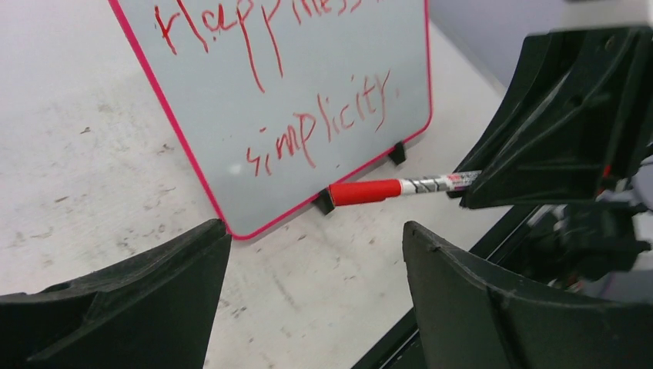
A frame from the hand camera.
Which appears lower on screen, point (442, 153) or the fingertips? the fingertips
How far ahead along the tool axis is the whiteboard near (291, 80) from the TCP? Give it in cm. 22.7 centimetres
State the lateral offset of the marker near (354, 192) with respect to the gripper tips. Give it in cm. right by 2.1 centimetres
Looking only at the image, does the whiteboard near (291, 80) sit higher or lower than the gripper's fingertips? higher
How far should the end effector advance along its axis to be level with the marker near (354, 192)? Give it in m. 0.031 metres
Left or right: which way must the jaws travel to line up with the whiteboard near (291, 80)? left
